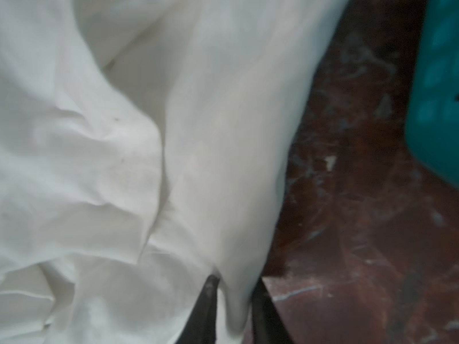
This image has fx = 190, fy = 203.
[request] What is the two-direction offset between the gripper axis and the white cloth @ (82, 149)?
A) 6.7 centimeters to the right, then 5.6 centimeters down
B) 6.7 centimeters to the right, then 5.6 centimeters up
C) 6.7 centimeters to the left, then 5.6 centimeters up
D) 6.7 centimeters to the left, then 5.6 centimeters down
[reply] C)
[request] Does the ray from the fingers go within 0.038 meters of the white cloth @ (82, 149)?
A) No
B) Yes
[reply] A)
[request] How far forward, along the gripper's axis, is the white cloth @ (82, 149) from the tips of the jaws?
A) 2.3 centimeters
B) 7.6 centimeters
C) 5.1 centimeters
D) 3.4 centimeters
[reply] A)
